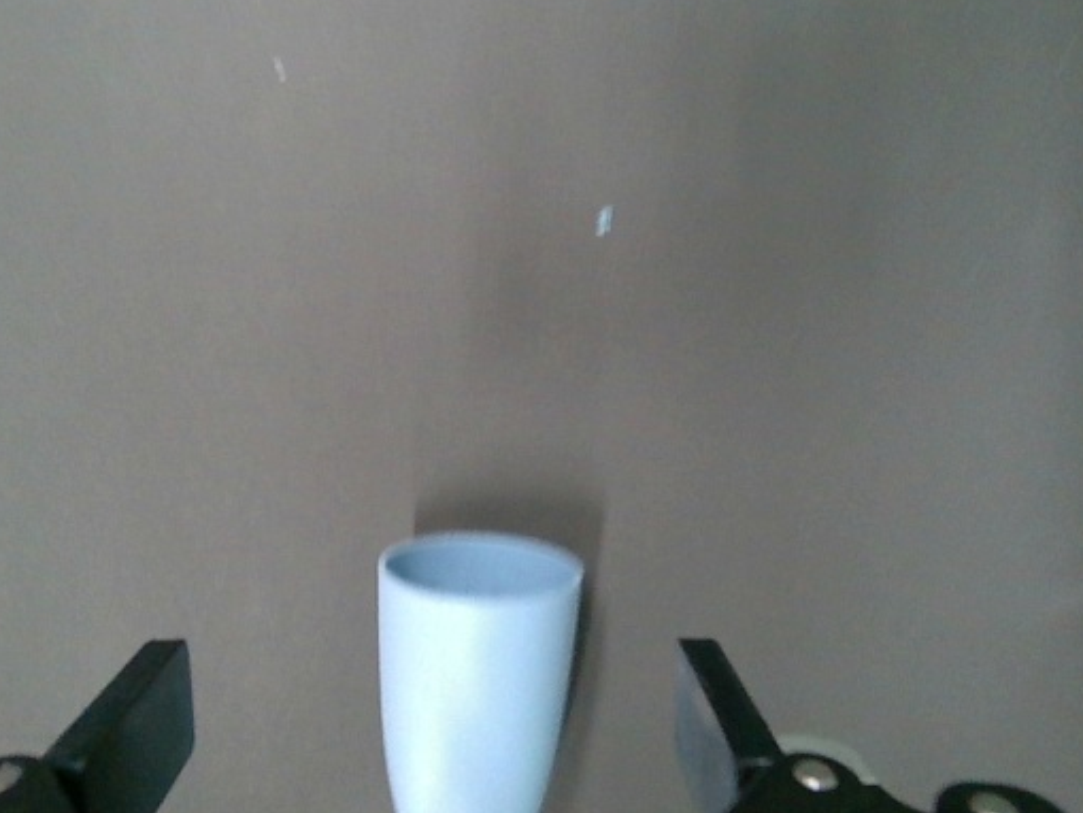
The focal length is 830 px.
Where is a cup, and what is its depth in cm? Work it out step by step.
Location: (471, 694)
Edges: (380, 692), (564, 706)
Apparent span = √((564 − 380)² + (706 − 692)²) = 185 px
True span ≈ 6.9 cm
Distance from the camera = focal length × true span ÷ apparent span = 830 × 6.9 ÷ 185 = 31.0 cm
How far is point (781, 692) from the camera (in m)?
0.355
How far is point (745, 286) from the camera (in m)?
0.362
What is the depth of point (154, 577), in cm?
35.1
